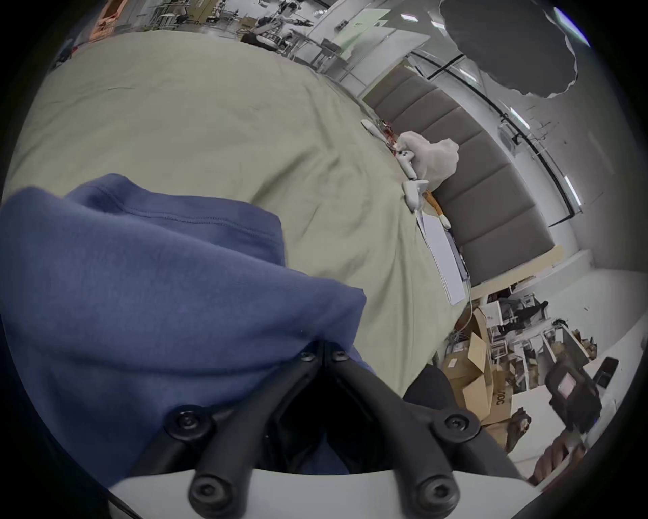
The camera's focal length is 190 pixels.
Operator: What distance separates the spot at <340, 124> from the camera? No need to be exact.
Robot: It's roughly 0.33 m from the lens.
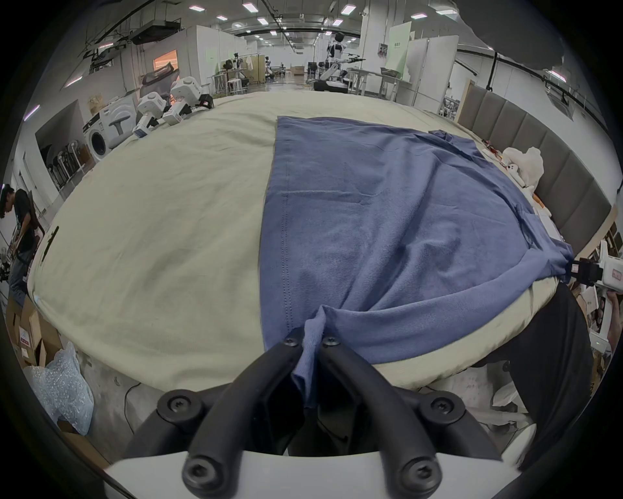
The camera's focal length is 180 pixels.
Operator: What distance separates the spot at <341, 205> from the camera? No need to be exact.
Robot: It's roughly 0.17 m from the lens.
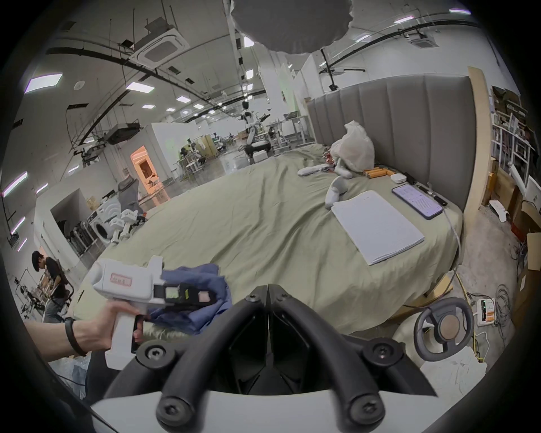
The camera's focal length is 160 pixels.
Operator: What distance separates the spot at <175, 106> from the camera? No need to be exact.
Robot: It's roughly 5.21 m from the lens.
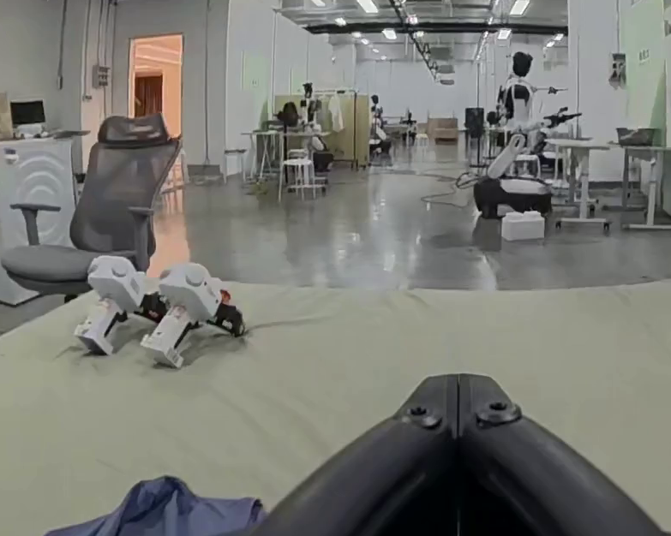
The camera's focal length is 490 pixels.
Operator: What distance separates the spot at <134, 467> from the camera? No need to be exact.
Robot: It's roughly 0.62 m from the lens.
